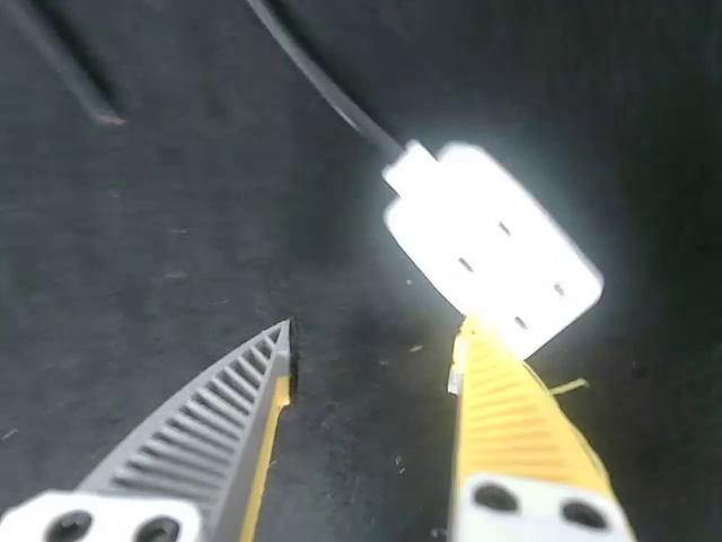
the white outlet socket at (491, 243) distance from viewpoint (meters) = 0.146
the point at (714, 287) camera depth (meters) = 0.154
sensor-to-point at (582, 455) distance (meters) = 0.084
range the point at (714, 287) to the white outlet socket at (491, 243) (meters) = 0.071
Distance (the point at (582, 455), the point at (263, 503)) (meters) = 0.130
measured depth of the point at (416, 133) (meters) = 0.140
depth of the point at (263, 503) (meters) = 0.182
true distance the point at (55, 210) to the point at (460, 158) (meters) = 0.116
